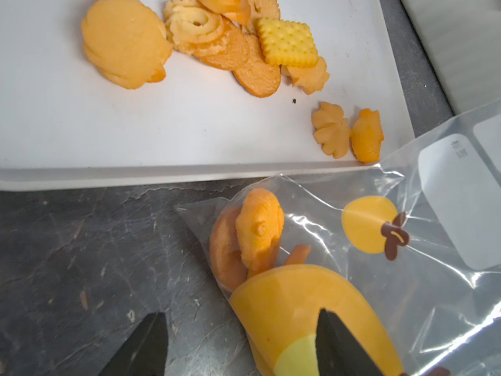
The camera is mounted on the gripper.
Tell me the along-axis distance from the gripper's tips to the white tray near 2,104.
49 millimetres
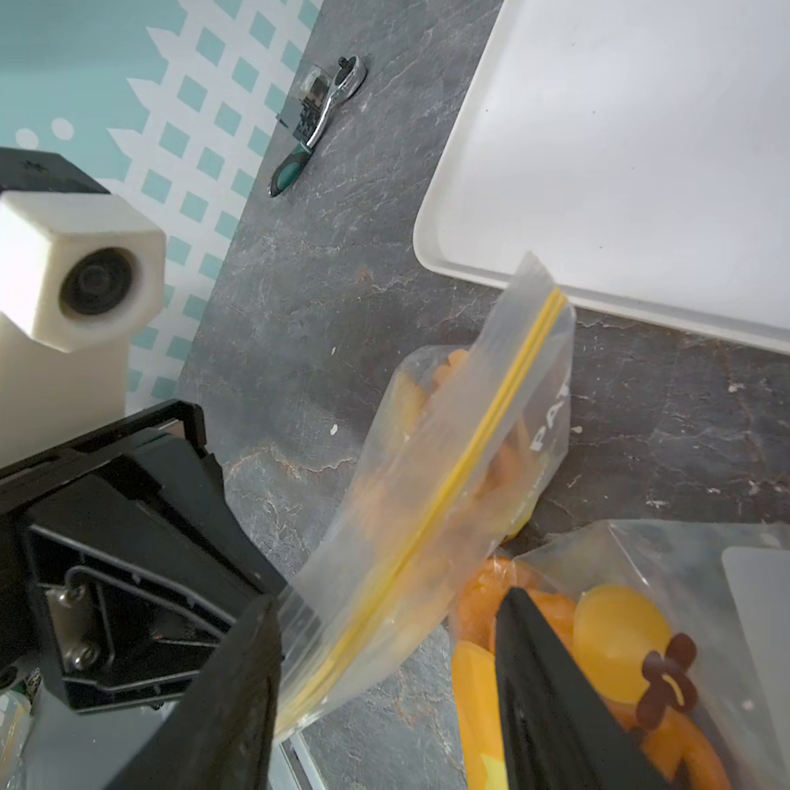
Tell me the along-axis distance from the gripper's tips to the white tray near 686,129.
159 millimetres
